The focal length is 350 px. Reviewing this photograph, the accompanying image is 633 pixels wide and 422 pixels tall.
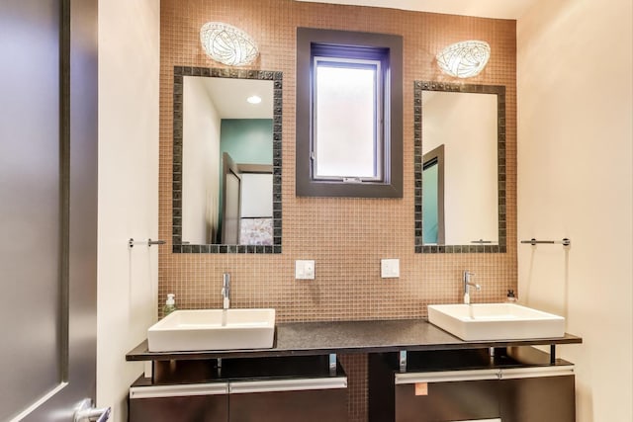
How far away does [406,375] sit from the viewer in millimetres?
1579

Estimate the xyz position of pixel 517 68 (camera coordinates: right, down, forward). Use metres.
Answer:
(1.27, -0.90, 2.21)

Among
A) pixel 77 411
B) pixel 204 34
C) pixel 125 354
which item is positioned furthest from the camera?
pixel 204 34

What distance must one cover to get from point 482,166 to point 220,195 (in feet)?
5.29

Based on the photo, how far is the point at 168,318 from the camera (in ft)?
5.64

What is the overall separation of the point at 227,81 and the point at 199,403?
1.65m

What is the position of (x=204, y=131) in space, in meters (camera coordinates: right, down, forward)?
(-0.65, -0.46, 2.02)

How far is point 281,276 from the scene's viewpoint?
6.57 feet

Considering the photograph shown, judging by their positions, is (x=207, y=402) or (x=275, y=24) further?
(x=275, y=24)

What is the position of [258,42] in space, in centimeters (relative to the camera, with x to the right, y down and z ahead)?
(-33, -98, 202)

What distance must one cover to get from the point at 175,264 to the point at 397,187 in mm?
1345

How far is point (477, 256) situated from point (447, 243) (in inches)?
8.3

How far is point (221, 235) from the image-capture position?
199cm

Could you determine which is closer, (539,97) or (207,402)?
(207,402)

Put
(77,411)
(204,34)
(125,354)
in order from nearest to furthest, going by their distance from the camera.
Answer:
(77,411) < (125,354) < (204,34)

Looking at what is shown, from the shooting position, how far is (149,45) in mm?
1790

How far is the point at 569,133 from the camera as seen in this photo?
1.79 meters

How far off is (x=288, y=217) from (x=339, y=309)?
0.61m

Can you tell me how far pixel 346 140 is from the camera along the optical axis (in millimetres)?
2195

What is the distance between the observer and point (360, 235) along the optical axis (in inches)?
81.1

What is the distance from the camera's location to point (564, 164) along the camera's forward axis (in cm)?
182

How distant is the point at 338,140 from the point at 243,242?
85cm

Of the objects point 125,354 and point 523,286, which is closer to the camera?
point 125,354
